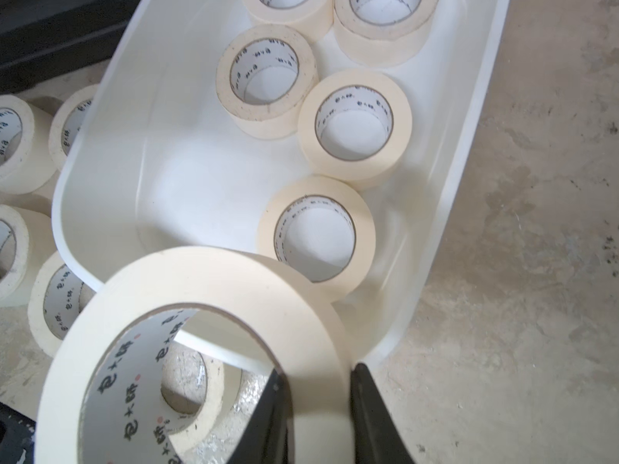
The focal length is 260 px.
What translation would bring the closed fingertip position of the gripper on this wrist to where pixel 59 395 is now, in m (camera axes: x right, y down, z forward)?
(-0.092, 0.003, 0.000)

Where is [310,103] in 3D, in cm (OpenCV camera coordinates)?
(0.2, -12.7, 27.7)

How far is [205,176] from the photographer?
0.321 metres

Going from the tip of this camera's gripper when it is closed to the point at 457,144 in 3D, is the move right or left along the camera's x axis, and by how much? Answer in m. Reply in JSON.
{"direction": "right", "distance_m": 0.109}

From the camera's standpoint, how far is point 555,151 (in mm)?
268

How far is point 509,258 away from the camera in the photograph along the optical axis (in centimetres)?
25.8

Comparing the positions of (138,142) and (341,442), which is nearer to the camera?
(341,442)

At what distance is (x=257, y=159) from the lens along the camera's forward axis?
0.315m

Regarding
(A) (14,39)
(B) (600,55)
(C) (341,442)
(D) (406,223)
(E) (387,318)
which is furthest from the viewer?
(A) (14,39)

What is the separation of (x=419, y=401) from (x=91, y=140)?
389 mm

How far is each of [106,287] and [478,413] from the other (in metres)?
0.306

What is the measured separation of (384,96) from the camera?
26.6cm

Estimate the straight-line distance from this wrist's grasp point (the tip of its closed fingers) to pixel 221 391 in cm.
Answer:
19.1

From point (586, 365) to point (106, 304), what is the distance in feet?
1.208

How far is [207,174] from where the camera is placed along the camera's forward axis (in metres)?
0.321

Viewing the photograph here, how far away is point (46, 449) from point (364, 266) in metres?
0.207

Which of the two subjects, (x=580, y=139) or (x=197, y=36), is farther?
(x=197, y=36)

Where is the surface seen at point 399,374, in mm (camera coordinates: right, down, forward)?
(89, 131, 255)

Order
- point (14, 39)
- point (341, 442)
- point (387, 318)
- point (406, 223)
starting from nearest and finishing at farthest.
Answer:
point (341, 442) → point (387, 318) → point (406, 223) → point (14, 39)

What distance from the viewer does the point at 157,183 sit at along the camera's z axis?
0.320 m

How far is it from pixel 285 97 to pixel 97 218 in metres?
0.221

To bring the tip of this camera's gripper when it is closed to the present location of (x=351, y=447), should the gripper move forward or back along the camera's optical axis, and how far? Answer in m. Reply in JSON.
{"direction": "back", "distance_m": 0.018}

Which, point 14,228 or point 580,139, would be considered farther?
point 14,228

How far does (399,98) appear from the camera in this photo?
26.2 centimetres

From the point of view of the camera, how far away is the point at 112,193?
279 millimetres

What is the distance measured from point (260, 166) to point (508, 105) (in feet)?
0.950

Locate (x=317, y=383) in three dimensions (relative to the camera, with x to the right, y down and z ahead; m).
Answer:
(0.003, 0.043, 0.080)
